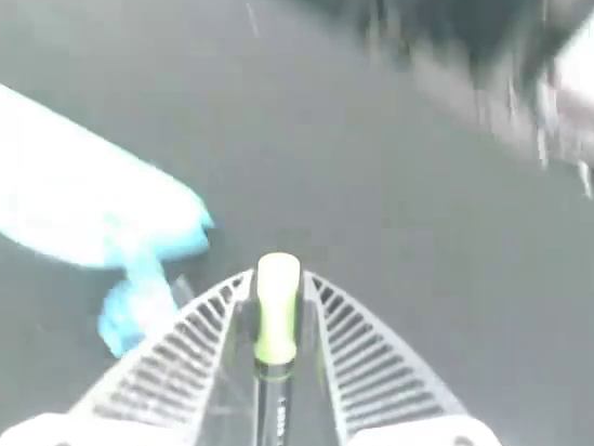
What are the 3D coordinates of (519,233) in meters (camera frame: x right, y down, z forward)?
(0.180, 0.008, 0.395)

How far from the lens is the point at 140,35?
1.392 ft

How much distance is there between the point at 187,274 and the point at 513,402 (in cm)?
23.5

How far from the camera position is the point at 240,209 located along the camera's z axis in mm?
365

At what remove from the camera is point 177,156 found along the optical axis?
0.38 m

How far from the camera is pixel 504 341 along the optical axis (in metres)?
0.35

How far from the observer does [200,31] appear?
43.8 cm

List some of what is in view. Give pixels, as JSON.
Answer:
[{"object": "green-capped marker", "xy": [276, 297]}]

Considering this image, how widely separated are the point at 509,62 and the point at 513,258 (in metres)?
1.14

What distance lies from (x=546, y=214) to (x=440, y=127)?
0.378 ft

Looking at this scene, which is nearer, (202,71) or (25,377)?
(25,377)

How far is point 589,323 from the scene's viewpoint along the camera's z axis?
0.37m

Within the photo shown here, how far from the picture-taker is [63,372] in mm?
296

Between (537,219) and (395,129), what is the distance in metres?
0.14

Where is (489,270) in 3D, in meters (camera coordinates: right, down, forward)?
(0.148, 0.036, 0.376)

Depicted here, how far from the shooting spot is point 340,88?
0.43 metres

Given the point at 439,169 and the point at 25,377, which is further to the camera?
the point at 439,169
